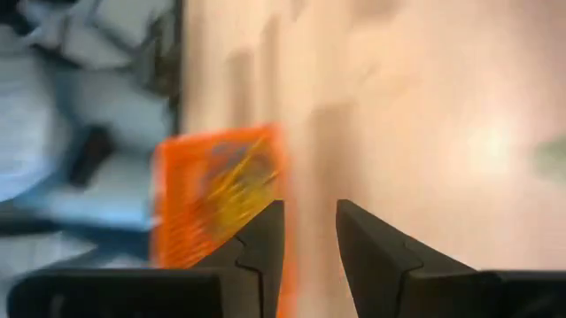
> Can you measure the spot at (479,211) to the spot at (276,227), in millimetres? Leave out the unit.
202
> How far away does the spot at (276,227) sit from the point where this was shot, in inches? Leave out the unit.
3.2
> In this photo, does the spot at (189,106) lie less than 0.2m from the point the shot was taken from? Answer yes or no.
no
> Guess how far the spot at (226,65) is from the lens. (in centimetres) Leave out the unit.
30.6
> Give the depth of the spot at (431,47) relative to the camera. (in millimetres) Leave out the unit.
242
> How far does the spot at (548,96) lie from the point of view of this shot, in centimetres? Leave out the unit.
21.1
